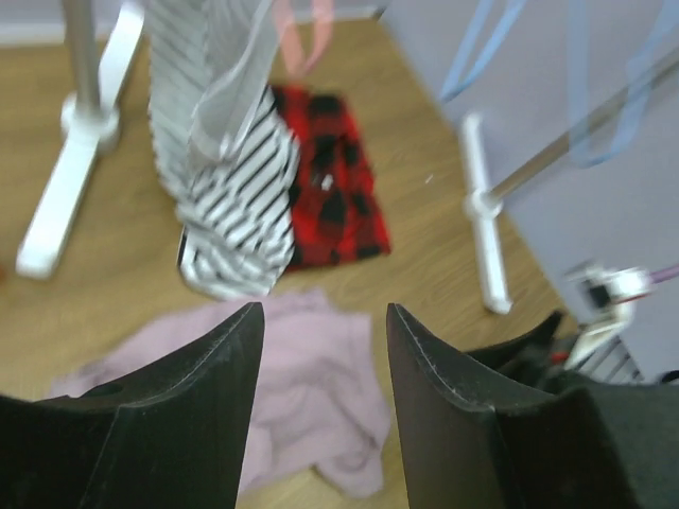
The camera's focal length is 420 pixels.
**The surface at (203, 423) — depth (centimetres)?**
8.3

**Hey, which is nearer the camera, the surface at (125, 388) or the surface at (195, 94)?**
surface at (125, 388)

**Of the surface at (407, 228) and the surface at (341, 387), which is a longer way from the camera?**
surface at (407, 228)

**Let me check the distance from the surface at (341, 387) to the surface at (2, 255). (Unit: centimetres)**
36.7

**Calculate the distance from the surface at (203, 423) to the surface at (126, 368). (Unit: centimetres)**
34.9

